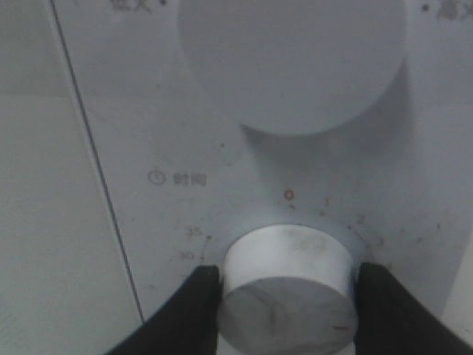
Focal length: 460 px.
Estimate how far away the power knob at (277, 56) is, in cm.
7.5
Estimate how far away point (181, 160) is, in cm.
10.8
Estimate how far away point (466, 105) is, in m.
0.10
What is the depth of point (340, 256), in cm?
11.7
